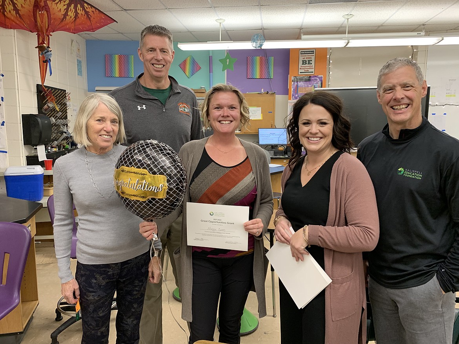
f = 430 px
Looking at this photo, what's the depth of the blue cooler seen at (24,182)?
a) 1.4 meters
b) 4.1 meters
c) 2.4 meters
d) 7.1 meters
b)
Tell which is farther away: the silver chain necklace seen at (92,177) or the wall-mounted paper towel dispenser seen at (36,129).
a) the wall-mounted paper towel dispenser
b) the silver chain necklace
a)
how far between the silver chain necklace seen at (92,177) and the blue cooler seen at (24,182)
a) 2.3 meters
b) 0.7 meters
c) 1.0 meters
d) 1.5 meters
a)
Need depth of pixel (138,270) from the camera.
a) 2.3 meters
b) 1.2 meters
a)
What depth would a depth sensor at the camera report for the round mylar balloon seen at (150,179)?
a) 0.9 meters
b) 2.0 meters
b)
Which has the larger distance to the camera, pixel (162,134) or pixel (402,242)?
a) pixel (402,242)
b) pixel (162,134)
b)
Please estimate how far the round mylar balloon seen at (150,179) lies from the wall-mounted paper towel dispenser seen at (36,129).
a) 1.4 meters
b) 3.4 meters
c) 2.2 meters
b)
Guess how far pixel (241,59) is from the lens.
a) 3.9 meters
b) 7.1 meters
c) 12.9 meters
b)
